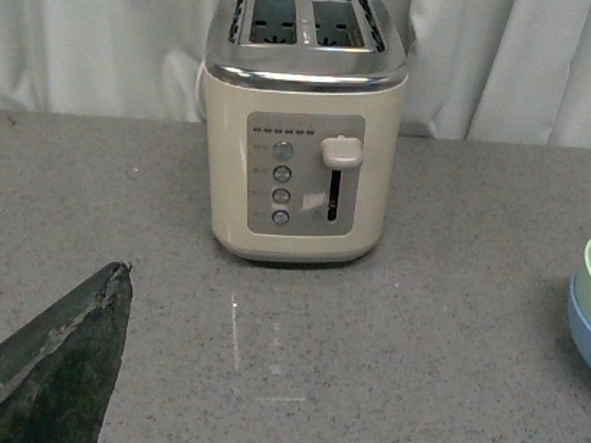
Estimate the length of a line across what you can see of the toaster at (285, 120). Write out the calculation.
True size ≈ 14.3 cm
Edge pixels: (206, 120), (399, 120)
Size in pixels = 399 - 206 = 193 px
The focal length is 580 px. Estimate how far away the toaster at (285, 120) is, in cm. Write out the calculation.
Distance from the camera = focal length · true size / size in pixels = 580 · 14.3 / 193 = 43.0 cm
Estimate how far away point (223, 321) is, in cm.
44.2
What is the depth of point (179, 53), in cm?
67.4
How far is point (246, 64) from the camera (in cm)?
39.9
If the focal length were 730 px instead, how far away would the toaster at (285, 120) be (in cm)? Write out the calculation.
Distance from the camera = focal length · true size / size in pixels = 730 · 14.3 / 193 = 54.1 cm
